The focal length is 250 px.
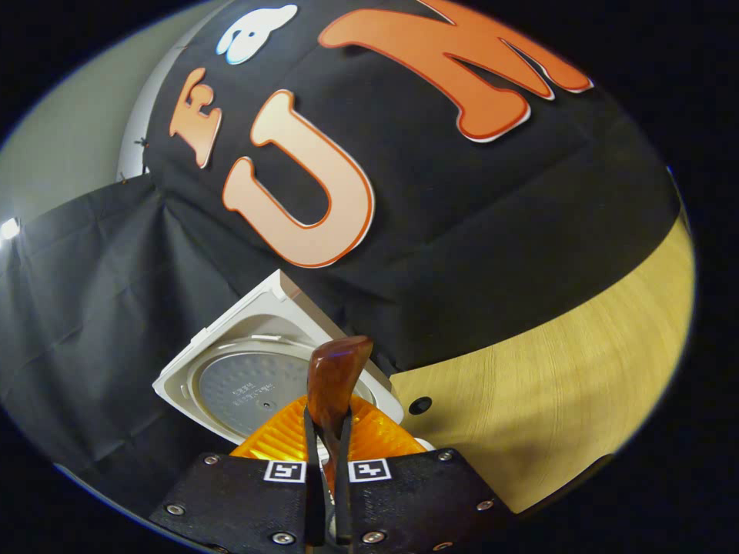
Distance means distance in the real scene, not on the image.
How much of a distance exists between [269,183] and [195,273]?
54.4cm

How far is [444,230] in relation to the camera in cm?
38.2

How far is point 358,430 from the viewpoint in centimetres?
9.0

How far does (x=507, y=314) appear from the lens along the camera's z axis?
443 mm

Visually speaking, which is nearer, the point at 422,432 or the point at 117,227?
the point at 422,432

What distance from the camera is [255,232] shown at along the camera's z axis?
523 millimetres

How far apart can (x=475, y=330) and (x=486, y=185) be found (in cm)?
33.5

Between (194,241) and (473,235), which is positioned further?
(194,241)

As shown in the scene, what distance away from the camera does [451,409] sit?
427 mm

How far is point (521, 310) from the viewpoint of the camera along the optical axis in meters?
0.43

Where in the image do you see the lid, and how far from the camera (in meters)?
(249, 377), 0.196 meters

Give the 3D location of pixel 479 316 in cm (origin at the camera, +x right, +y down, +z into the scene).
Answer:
(22.8, 8.8, 46.6)

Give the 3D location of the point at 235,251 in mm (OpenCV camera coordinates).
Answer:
(-367, -85, 615)

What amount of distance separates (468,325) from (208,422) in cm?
50.8

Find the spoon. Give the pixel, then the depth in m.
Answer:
(333, 381), 0.094 m

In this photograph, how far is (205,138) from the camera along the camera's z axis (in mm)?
410

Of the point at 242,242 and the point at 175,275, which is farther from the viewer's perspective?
the point at 175,275

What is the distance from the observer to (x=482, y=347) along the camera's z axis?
0.52 metres

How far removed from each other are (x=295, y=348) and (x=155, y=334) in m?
0.80
